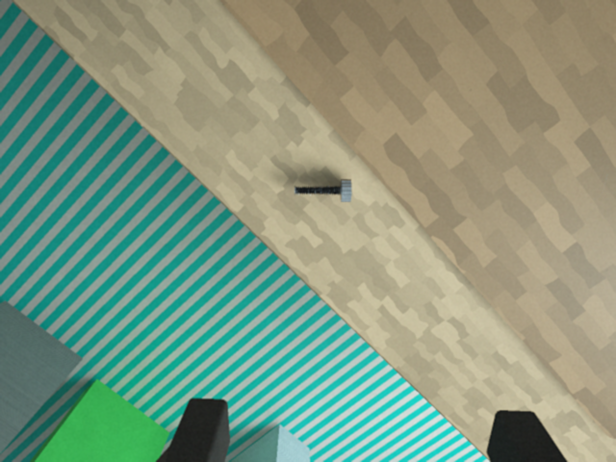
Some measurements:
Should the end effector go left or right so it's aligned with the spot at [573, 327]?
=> right
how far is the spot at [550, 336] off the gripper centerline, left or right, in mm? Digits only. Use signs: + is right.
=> 214
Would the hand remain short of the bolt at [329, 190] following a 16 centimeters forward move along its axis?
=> yes
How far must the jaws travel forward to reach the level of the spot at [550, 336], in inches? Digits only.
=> 9.9
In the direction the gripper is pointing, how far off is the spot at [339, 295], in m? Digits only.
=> 0.248
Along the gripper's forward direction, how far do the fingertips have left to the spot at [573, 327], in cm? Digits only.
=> 25.3
